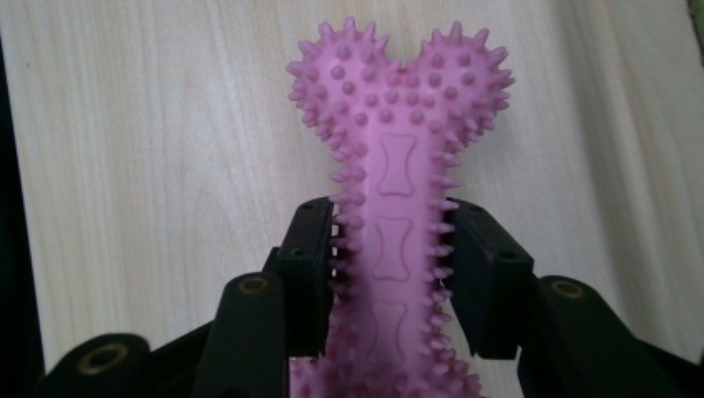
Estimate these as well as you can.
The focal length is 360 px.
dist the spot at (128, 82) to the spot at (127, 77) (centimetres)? 0.2 centimetres.
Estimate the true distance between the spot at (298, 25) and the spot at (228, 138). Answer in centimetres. 4.8 centimetres.
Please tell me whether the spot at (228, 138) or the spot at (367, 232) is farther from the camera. The spot at (228, 138).
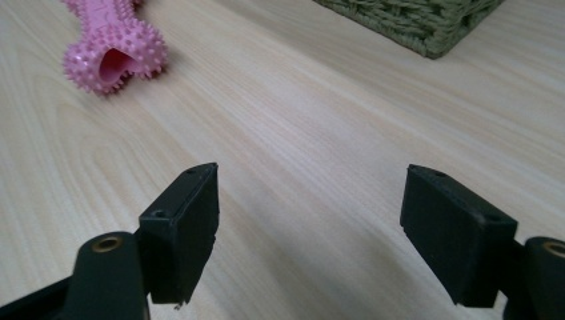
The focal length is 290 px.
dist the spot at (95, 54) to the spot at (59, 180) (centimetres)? 7.2 centimetres.
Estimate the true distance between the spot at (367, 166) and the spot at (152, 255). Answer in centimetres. 10.3 centimetres.
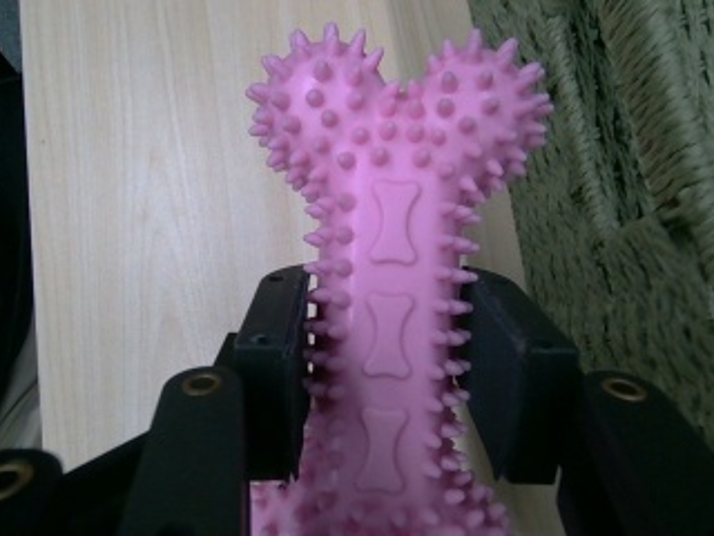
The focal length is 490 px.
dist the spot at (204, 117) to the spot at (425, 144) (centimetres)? 20.3 centimetres.
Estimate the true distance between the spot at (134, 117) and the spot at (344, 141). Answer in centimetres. 21.6 centimetres.
